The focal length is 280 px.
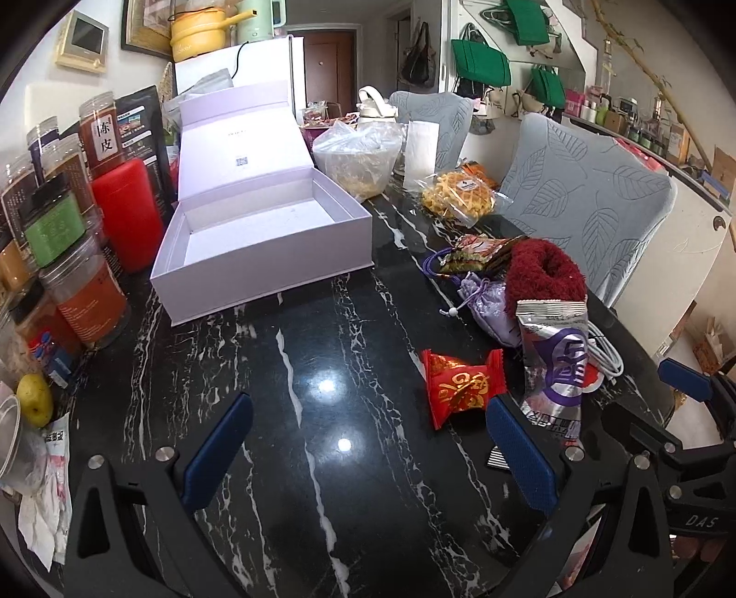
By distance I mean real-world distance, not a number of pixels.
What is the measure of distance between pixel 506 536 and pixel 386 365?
0.151 m

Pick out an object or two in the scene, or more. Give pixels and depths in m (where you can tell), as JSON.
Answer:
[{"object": "open white box", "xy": [258, 230], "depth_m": 0.356}, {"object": "red canister", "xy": [127, 212]}, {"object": "lilac drawstring pouch", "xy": [488, 304], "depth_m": 0.216}, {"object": "black marble tabletop", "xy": [322, 322], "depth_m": 0.240}]

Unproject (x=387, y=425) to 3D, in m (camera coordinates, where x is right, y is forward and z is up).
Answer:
(0.014, 0.174, -0.075)

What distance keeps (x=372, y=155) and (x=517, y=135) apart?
2.291m

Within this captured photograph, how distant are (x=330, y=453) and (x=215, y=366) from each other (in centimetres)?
11.8

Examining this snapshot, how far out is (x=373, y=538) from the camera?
120 mm

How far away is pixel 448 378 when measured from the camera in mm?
167

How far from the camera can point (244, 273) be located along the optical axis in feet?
0.785

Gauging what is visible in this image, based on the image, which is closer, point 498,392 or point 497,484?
point 497,484

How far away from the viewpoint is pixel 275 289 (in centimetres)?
26.5

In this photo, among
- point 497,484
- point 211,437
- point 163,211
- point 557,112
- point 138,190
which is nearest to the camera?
point 211,437

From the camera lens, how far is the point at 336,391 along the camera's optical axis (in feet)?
0.631

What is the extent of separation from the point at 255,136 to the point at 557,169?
64.6cm

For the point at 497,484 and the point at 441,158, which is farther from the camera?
the point at 441,158

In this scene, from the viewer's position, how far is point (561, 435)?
13.3cm

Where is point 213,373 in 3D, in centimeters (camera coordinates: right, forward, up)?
(-12.2, 19.9, -5.0)

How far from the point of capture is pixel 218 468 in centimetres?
7.2

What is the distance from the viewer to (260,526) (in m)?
0.121
